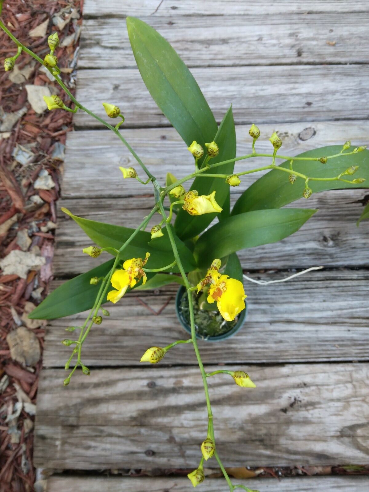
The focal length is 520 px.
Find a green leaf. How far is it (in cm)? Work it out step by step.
Location: (136, 243)
Endpoints: (61, 209), (195, 264)
Size in the image = √((195 - 61)² + (264 - 209)²) = 145 px
Physical size ≈ 17.4 cm
Distance from the camera = focal length × physical size / size in the image = 520 × 17.4 / 145 = 62.4 cm
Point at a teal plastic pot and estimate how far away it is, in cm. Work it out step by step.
Location: (200, 336)
Endpoints: (176, 309), (238, 331)
Size in the image = √((238 - 176)² + (331 - 309)²) = 66 px
Physical size ≈ 10.7 cm
Distance from the camera = focal length × physical size / size in the image = 520 × 10.7 / 66 = 84.3 cm
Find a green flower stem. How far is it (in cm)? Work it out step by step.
Location: (190, 310)
Endpoints: (159, 200), (211, 418)
Size in the image = √((211 - 159)² + (418 - 200)²) = 224 px
Physical size ≈ 23.7 cm
Distance from the camera = focal length × physical size / size in the image = 520 × 23.7 / 224 = 55.0 cm
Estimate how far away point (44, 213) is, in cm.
105.3
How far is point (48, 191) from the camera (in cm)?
106.0
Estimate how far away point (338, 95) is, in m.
0.96
